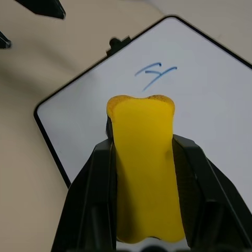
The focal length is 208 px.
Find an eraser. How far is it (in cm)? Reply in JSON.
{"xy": [144, 158], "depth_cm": 9.2}
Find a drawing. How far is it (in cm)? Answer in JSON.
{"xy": [156, 72], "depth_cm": 21.3}
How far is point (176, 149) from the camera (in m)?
0.09
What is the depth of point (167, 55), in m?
0.22
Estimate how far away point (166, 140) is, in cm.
9.6
